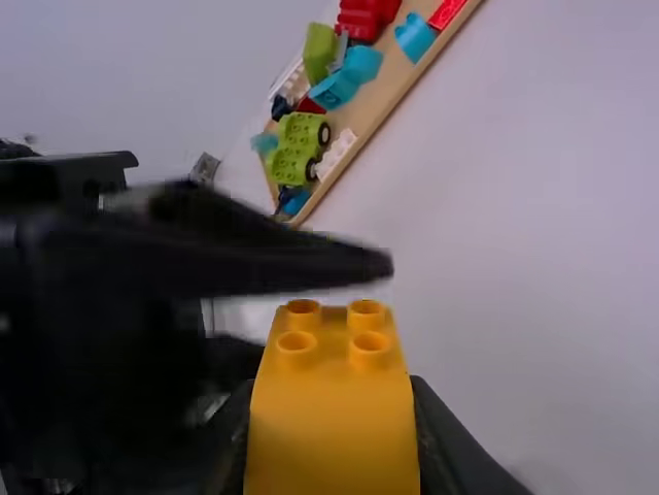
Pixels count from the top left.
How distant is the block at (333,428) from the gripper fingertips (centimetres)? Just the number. 2.2
